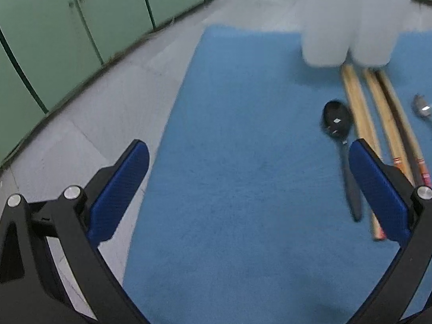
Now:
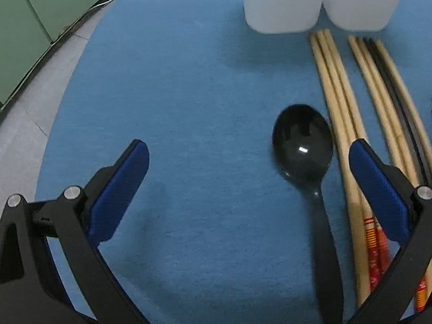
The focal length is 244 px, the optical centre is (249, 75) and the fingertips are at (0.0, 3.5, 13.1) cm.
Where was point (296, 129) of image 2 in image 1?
[331, 110]
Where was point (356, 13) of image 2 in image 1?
[368, 55]
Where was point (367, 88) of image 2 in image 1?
[374, 102]
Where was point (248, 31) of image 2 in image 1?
[303, 65]
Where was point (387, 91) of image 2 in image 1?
[387, 103]
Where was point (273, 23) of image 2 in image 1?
[321, 60]
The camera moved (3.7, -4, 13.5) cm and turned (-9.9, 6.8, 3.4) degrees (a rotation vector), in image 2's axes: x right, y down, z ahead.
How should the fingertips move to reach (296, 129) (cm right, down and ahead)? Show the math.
Match in image 1: (331, 110)
Lens distortion: small
With the camera's turn undone = (331, 110) rotated by (9.9, -6.8, -3.4) degrees = (300, 63)
Disparity in y = 63 - 129 = -66 px
Pixels from centre = 63 - 75 = -12 px
Depth = (focal length × move down - pixels from centre × move ahead) / disparity = (244 × (-4) - (-12) × 13.5) / (-66) = (-976 - (-162)) / (-66) = -814 / (-66) = 12.3 cm
Right of the camera = (x - centre x) × depth / focal length = (296 - 249) × 12.3 / 244 = 2.4 cm
Down from the camera = (y - centre y) × depth / focal length = (129 - 75) × 12.3 / 244 = 2.7 cm
Offset = (right, down, depth) - fingertips = (2.4, 2.7, 12.3) - (0.0, 3.5, 13.1) = (2.4, -0.8, -0.8) cm
Between the fingers? maybe
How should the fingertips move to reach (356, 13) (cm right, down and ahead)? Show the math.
Match in image 1: (368, 55)
Lens distortion: too large to triangulate
Estimated depth ≈ 19.2 cm
Right of the camera ≈ 9.2 cm
Down from the camera ≈ -5.4 cm
Offset = (right, down, depth) - fingertips = (9.2, -5.4, 19.2) - (0.0, 3.5, 13.1) = (9.2, -8.9, 6.1) cm
Between the fingers? no
